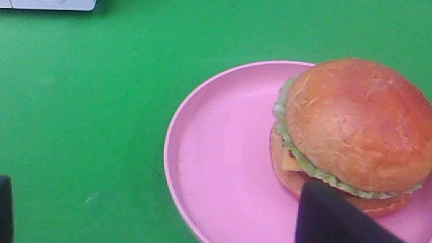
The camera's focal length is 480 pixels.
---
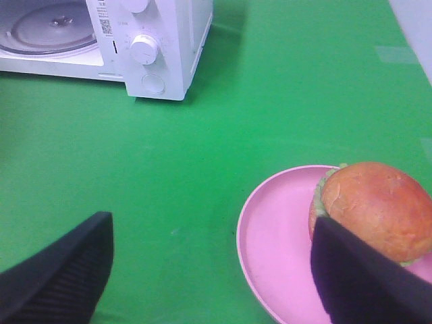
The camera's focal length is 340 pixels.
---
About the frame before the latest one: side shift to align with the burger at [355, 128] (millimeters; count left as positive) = -128
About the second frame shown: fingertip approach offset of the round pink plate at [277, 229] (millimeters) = 226
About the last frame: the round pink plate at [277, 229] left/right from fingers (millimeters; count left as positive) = -75
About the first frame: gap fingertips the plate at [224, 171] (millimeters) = 284
